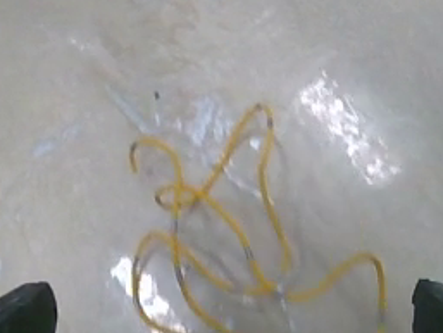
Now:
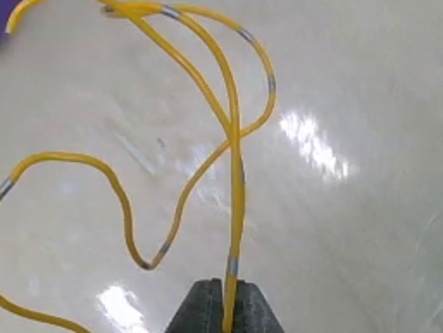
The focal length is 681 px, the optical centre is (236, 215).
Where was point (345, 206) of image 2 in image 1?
[387, 179]
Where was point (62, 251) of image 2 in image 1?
[34, 227]
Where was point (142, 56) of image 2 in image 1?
out of view
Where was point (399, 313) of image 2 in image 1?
out of view
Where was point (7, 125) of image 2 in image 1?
out of view
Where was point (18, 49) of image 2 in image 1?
out of view
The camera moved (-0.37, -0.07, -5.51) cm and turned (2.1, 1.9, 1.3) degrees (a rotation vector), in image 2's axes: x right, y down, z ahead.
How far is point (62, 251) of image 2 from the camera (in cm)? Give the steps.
In image 1: (34, 227)
Lens distortion: small
Corrected for the turn = (34, 227) rotated by (-2.1, -1.9, -1.3) degrees = (9, 257)
Disparity in x = 9 - 62 = -53 px
Pixels from centre = 9 - 236 = -227 px
Depth = (focal length × move right - pixels from centre × move ahead) / disparity = (681 × (-0.37) - (-227) × (-5.51)) / (-53) = (-251.97 - 1250.77) / (-53) = -1502.74 / (-53) = 28.4 cm
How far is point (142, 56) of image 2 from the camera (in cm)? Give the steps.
In image 1: out of view, so can't triangulate
Depth by eye ≈ 29.2 cm
